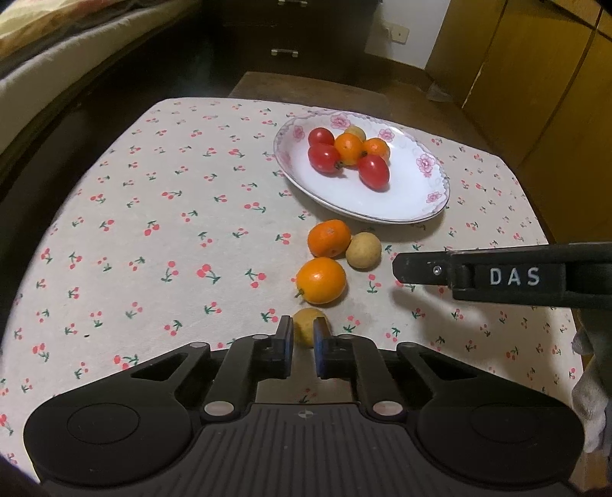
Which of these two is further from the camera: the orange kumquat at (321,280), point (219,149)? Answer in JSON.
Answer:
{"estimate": "point (219,149)"}
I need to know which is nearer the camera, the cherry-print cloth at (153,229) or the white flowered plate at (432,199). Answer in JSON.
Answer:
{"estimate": "cherry-print cloth"}
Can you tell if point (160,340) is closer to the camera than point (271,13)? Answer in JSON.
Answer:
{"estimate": true}
